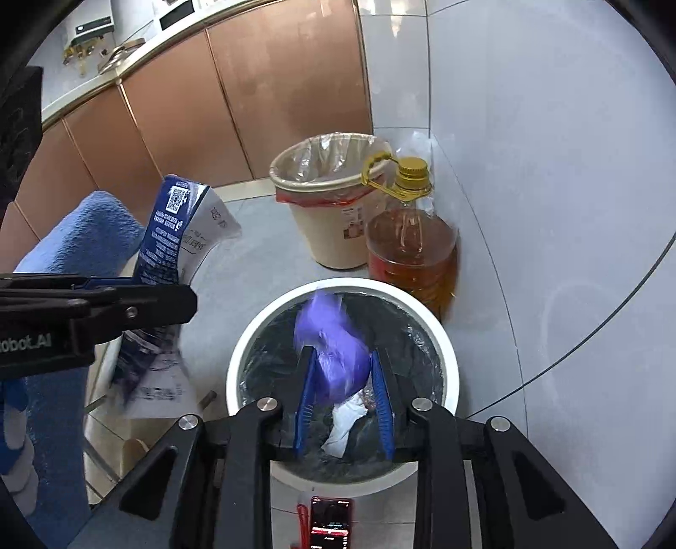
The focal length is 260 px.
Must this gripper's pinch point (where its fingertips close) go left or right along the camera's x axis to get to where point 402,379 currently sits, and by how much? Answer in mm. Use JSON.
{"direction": "right", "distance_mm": 22}

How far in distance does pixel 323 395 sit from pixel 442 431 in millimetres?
54

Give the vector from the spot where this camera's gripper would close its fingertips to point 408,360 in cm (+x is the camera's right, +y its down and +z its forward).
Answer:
(8.3, 5.8, 19.4)

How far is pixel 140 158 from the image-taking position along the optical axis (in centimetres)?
71.7

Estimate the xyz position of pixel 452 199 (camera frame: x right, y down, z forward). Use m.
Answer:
(0.194, -0.158, 0.421)

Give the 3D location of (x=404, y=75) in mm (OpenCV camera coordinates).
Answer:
(136, -475, 429)

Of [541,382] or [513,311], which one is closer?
[541,382]

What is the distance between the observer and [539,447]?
131mm

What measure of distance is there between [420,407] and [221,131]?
3.228 feet

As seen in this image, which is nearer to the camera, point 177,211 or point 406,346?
point 177,211

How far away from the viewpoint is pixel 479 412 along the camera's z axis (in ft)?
0.900

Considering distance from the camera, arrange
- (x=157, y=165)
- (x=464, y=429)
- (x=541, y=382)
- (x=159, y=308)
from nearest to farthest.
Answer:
(x=464, y=429)
(x=159, y=308)
(x=541, y=382)
(x=157, y=165)

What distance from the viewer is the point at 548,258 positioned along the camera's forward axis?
15.2 centimetres

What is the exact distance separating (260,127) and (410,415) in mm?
914

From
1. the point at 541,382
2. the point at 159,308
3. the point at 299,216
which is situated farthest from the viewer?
the point at 299,216

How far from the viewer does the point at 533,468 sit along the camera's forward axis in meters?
0.043

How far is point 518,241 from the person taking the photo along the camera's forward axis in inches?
7.92

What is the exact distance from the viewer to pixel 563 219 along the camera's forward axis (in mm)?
127

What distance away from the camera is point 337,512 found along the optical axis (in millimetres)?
336

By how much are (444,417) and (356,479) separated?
0.601 ft

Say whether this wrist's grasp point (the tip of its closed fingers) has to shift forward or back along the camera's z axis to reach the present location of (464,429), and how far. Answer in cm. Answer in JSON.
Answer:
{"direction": "back", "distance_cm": 6.2}

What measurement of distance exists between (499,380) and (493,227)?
170mm

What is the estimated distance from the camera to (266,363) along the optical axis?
0.306 metres

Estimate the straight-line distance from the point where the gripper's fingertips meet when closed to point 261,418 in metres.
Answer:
0.066

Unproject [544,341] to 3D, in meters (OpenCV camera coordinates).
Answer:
(0.155, 0.041, 0.155)

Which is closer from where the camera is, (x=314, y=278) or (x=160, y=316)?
(x=160, y=316)

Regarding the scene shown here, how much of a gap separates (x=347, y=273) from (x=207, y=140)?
2.349ft
